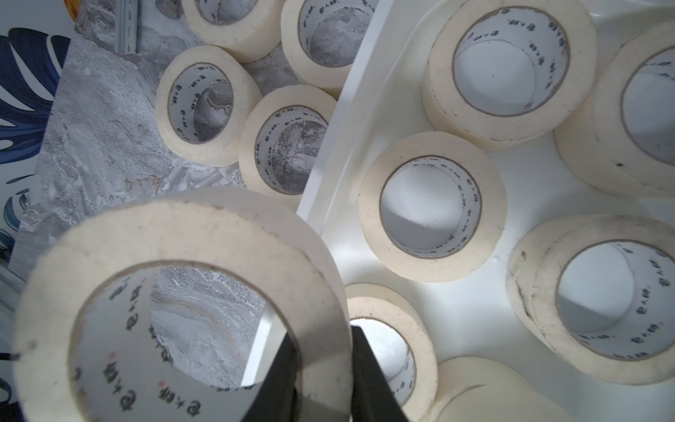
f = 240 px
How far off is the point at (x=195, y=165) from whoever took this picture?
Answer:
Its depth is about 28.3cm.
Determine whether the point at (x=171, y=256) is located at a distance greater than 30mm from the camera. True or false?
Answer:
true
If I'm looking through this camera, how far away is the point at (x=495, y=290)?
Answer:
Estimated at 21.9cm.
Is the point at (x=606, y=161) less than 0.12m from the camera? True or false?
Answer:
false
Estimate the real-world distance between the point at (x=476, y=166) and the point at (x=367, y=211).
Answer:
They're about 9.6cm apart.
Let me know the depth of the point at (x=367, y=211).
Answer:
Maybe 21.2cm.
